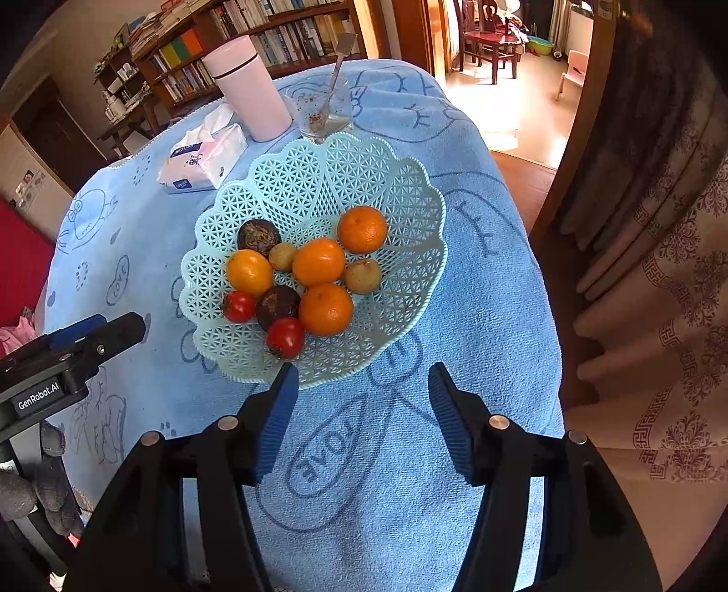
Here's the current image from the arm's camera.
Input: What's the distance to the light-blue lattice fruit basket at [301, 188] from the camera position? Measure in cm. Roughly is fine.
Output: Somewhere near 25 cm.
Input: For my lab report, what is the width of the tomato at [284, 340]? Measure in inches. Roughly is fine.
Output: It's about 1 in across.
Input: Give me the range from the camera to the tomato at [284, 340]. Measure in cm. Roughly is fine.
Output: Approximately 18 cm.
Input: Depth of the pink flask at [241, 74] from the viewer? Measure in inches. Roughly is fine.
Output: That's 9 in.
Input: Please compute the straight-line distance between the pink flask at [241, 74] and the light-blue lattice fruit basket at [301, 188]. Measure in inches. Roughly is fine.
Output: I'd say 7 in.
